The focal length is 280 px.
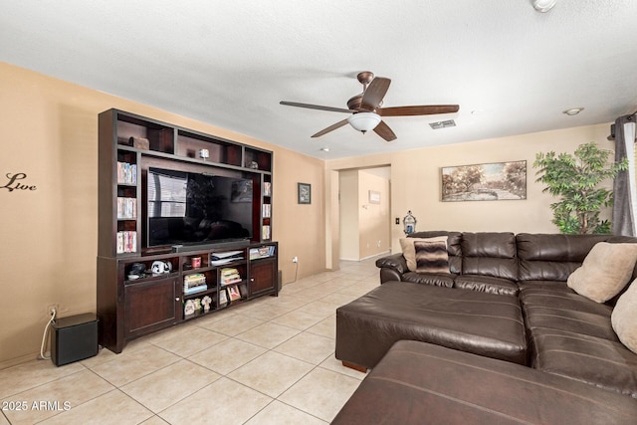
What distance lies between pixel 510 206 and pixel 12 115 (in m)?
5.80

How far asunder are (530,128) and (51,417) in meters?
5.61

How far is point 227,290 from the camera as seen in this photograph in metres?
3.48

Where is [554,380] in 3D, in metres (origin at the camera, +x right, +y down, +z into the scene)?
(0.98, 0.70, 1.16)

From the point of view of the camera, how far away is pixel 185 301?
304 centimetres

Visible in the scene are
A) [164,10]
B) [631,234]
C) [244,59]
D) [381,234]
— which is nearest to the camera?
[164,10]

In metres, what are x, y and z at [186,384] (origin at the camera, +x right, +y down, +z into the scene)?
(-0.93, 1.21, 1.95)

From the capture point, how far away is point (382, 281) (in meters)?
3.35

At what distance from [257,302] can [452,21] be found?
3633 millimetres

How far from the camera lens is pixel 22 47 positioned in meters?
1.99

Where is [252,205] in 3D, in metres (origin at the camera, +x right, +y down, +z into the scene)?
(-0.94, -0.10, 3.95)

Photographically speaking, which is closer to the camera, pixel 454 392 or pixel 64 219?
pixel 454 392

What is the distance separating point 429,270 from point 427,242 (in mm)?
361

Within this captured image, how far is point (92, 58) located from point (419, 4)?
7.83 feet

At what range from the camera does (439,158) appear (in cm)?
479

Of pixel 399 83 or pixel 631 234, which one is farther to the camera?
pixel 631 234

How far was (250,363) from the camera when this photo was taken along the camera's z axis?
2.23 m

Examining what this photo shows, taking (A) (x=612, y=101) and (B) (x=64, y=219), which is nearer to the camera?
(B) (x=64, y=219)

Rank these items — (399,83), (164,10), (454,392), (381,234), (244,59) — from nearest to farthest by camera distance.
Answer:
(454,392)
(164,10)
(244,59)
(399,83)
(381,234)

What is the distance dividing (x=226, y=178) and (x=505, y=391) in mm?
3298

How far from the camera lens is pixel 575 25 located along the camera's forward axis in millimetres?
1790

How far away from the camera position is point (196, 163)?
335 cm

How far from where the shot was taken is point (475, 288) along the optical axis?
2.85 metres
